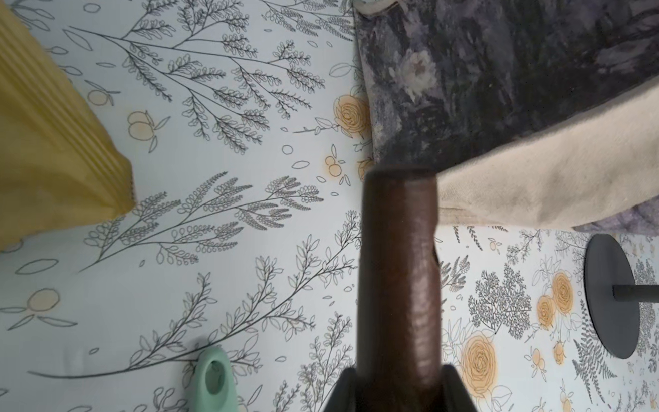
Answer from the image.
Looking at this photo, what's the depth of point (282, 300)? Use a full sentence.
Relative to the camera, point (282, 300) sits at a depth of 0.192 m.
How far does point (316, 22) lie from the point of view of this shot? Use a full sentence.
Seen from the camera, point (316, 22) lies at a depth of 0.234 m.
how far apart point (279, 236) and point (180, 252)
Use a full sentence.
The straight-line distance between point (279, 236) and point (180, 252) is 0.047 m.
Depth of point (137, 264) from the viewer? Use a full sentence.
As far as I can tell, point (137, 264) is 0.168 m from the camera.
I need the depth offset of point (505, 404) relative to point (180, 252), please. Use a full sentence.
The extra depth of point (505, 404) over point (180, 252) is 0.076 m.
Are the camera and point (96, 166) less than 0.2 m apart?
yes
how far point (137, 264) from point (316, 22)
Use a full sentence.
A straight line from point (137, 264) to point (316, 22) would be 0.173 m long.
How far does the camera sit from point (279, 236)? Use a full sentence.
In camera coordinates, point (279, 236) has a depth of 0.197 m.
